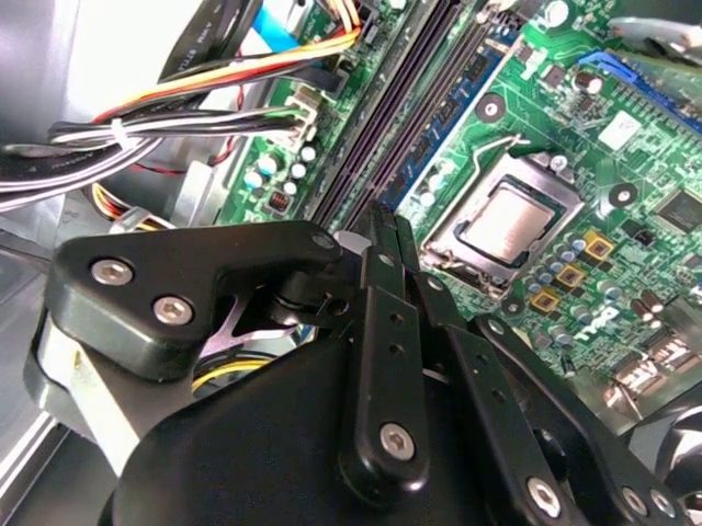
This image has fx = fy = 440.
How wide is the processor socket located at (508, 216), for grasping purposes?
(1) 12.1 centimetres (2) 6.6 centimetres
(2)

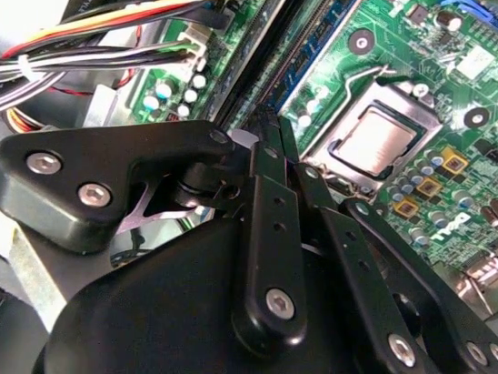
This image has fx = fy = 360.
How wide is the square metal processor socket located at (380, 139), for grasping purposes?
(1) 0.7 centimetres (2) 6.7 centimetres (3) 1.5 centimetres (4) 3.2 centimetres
(4)

